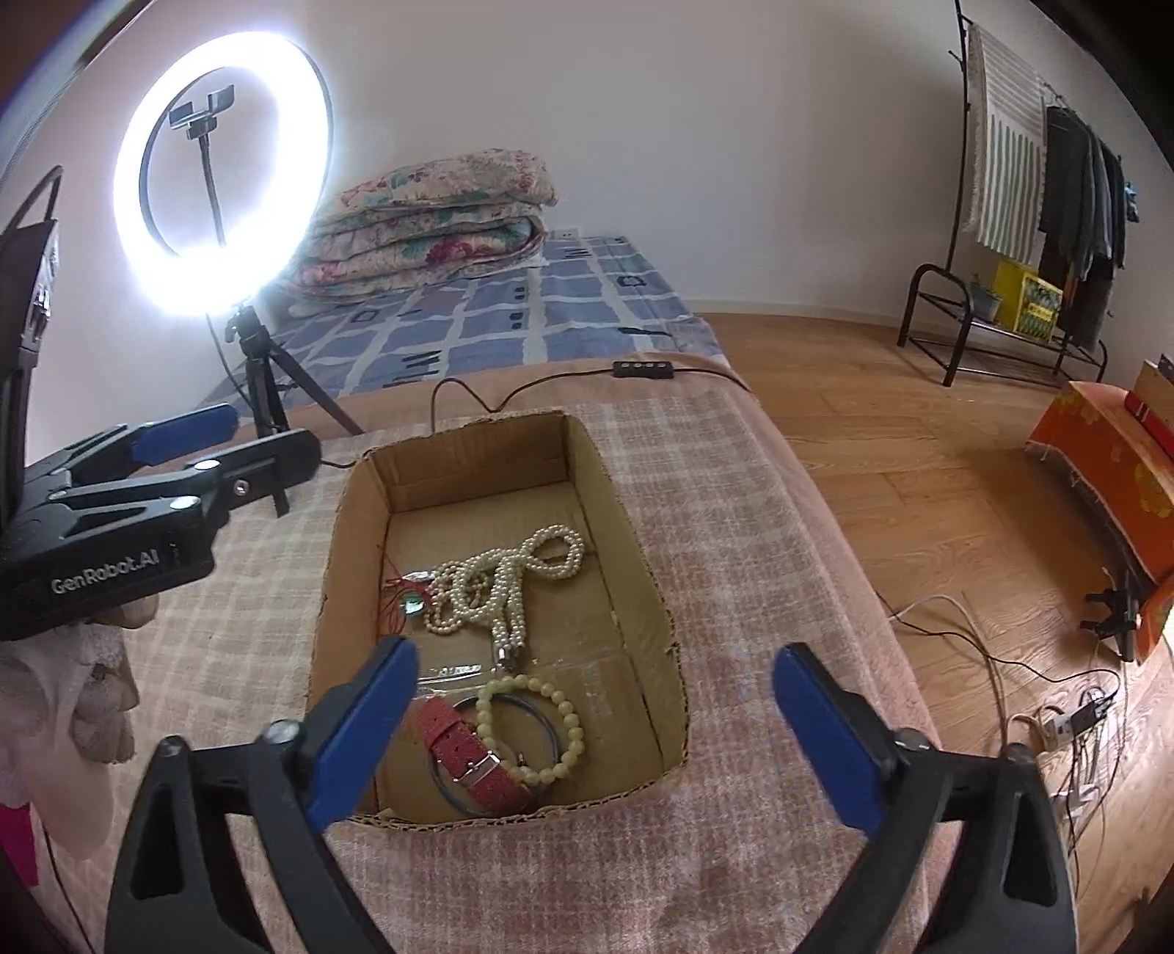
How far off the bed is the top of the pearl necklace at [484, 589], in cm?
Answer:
roughly 2.7 cm
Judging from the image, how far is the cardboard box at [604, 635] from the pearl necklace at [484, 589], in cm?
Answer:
roughly 8.4 cm
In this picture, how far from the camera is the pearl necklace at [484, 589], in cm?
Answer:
roughly 28.5 cm
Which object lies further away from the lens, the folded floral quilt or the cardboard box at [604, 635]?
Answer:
the folded floral quilt
